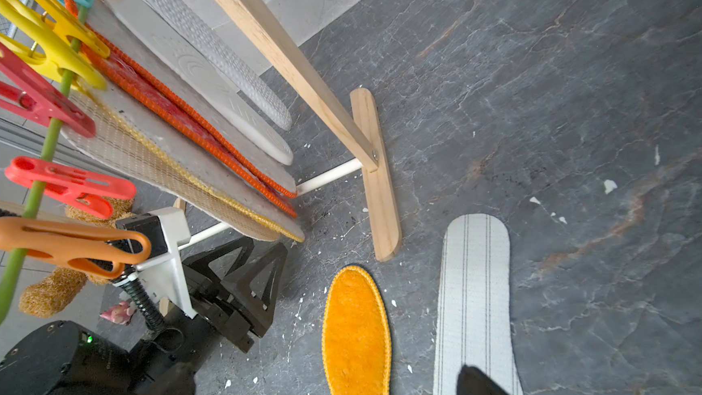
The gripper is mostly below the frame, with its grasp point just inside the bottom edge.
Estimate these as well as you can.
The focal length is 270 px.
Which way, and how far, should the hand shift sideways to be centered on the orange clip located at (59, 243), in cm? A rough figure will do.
13 cm left.
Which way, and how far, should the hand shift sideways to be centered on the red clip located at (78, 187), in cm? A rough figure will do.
13 cm left.
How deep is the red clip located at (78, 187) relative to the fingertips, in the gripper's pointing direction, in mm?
About 73 mm.
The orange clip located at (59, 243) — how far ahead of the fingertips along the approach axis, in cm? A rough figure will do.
About 4 cm.
